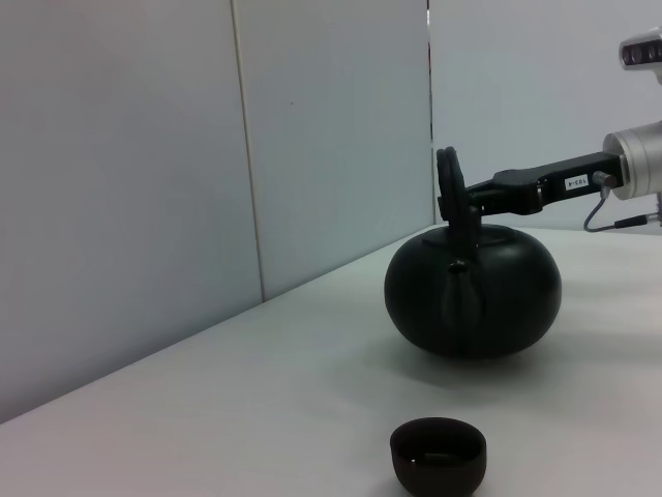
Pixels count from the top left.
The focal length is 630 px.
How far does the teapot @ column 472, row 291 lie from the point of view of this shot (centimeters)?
43.1 cm.
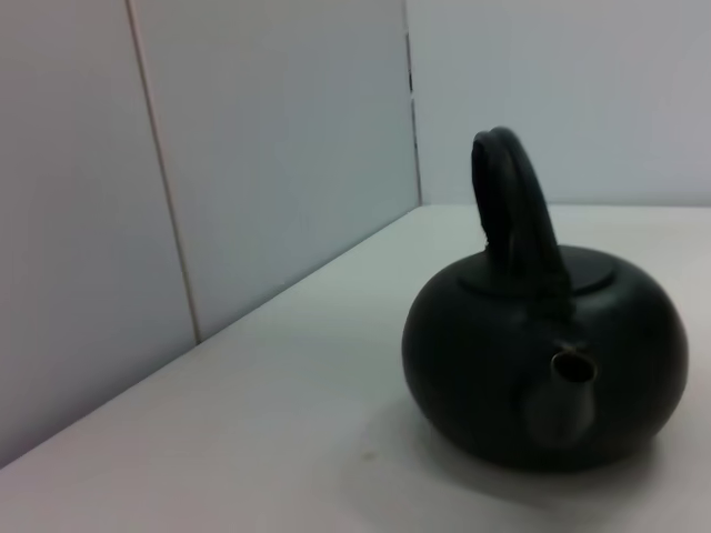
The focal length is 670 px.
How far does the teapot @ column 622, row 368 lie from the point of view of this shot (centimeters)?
28.0 cm.
